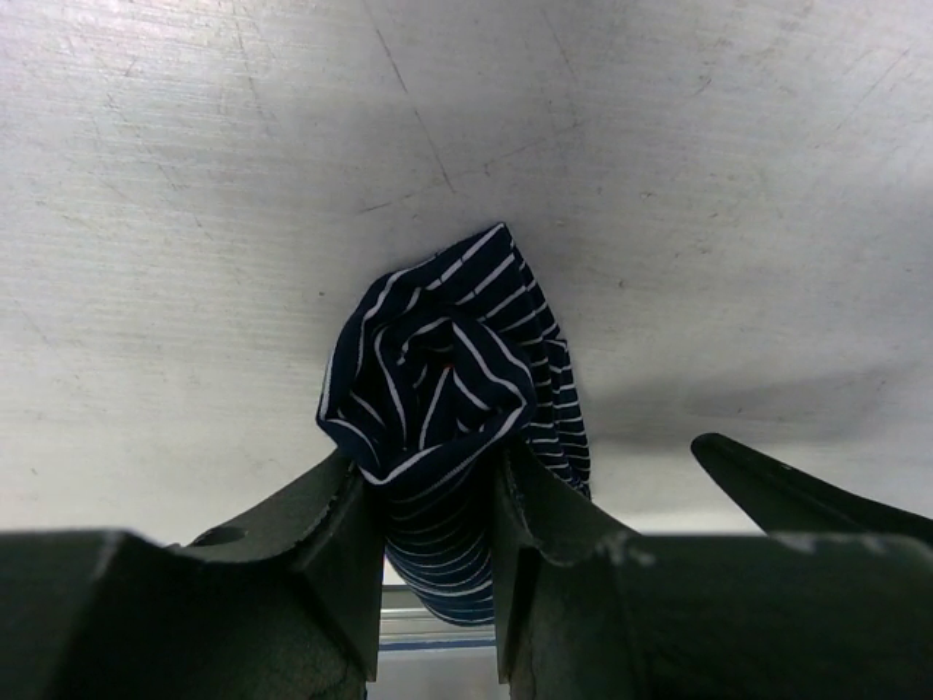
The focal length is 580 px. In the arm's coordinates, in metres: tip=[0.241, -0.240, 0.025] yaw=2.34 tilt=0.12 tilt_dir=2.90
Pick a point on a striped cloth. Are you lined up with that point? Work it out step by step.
Striped cloth: at (448, 363)
Where the gripper would land: (444, 422)
Gap right in the image ~ 0.002 m
Gap up in the image ~ 0.025 m
Image right, in the arm's axes = (cos(yaw), sin(yaw)) = (cos(2.34), sin(2.34)) = (-0.696, 0.718)
Image up, in the arm's axes = (-sin(yaw), cos(yaw)) = (-0.718, -0.696)
Move = gap right * image right + gap up * image up = 0.002 * (-0.696, 0.718) + 0.025 * (-0.718, -0.696) = (-0.019, -0.016) m
Goal = tip + move = (0.241, -0.240) + (-0.019, -0.016) = (0.222, -0.256) m
Length of the move = sqrt((-0.019)**2 + (-0.016)**2) = 0.025 m
Lined up (within 0.02 m)? 0.025 >= 0.02, so no
